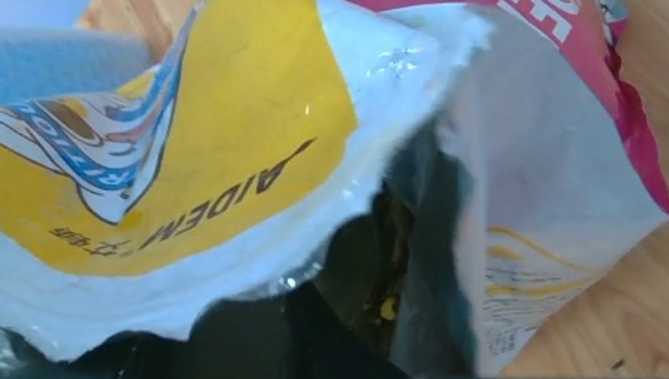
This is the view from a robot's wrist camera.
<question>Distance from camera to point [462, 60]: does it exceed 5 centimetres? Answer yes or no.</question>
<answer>yes</answer>
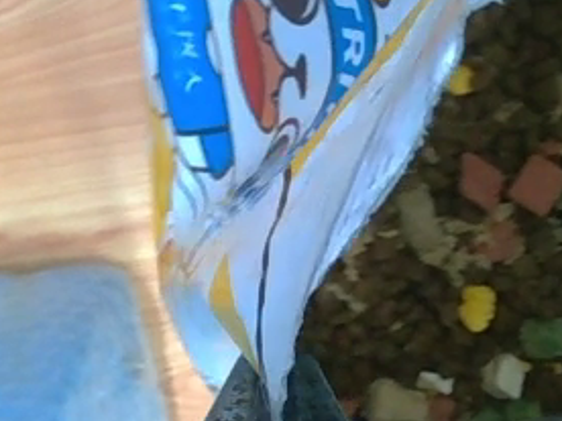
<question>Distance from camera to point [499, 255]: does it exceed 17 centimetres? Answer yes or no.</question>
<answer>yes</answer>
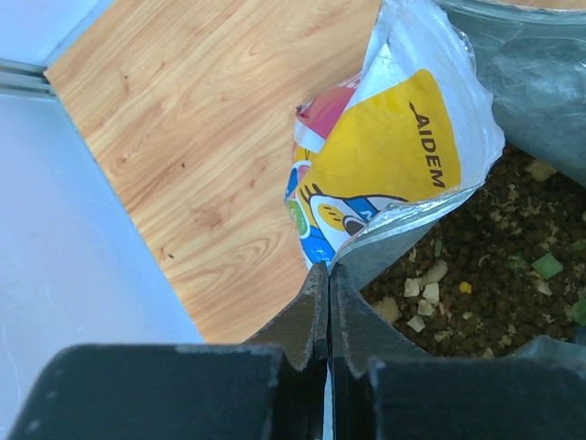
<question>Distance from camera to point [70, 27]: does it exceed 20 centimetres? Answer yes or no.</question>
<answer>yes</answer>
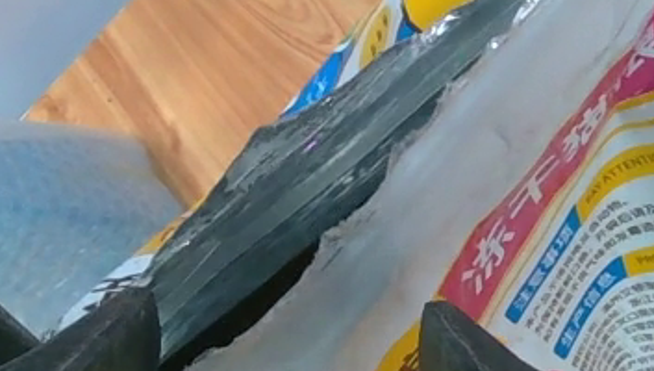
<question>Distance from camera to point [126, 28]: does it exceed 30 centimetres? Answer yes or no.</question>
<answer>yes</answer>
